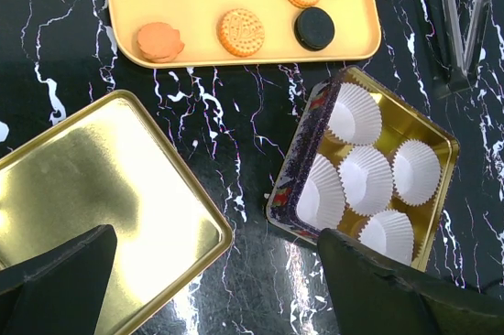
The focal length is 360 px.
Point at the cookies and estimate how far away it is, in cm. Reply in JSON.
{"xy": [241, 31], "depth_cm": 35.7}
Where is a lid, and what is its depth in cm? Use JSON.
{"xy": [83, 205], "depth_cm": 30.5}
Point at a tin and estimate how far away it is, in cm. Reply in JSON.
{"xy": [294, 178], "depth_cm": 33.5}
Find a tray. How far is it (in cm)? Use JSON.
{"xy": [193, 4], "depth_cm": 35.2}
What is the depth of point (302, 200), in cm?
35.4
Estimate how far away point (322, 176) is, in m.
0.357
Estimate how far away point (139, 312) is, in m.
0.313
